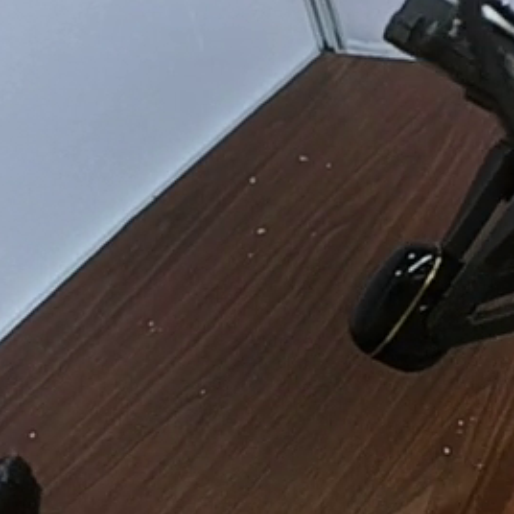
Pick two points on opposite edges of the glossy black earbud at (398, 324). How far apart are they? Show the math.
Real size ~ 5.1 cm
Edges: (394, 368), (408, 246)
Size in the image = sqrt((408 - 394)**2 + (368 - 246)**2) = 123 px
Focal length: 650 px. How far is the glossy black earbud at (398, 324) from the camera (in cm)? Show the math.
Depth = focal length * real size / size in the image = 650 * 5.1 / 123 = 27.0 cm
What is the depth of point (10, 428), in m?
0.485
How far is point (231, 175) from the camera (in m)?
0.703
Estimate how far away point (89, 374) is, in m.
0.515
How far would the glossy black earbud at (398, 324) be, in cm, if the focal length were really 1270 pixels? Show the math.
Depth = focal length * real size / size in the image = 1270 * 5.1 / 123 = 52.7 cm
